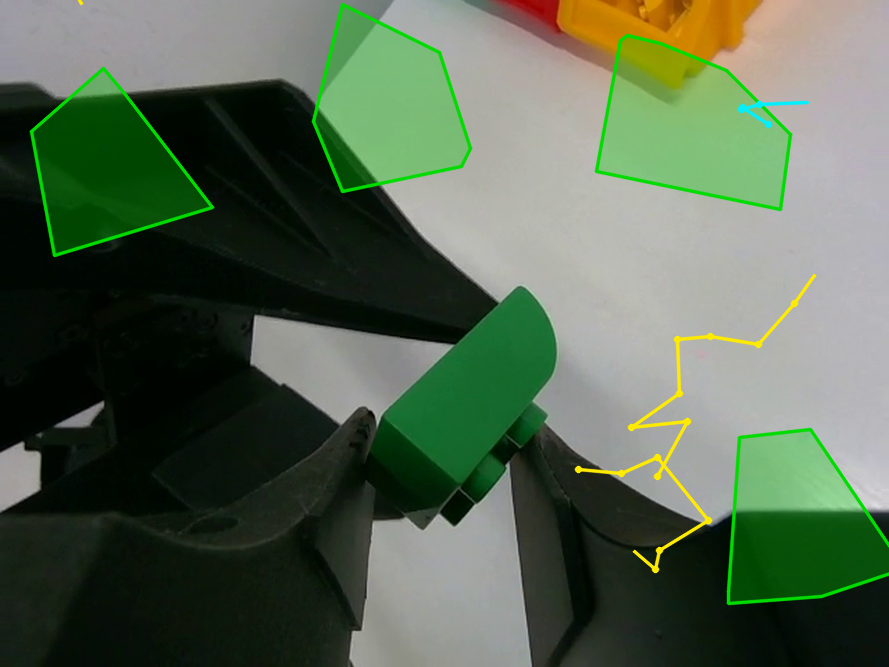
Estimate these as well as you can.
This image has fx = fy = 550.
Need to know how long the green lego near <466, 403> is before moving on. I'd say 4.9 centimeters.
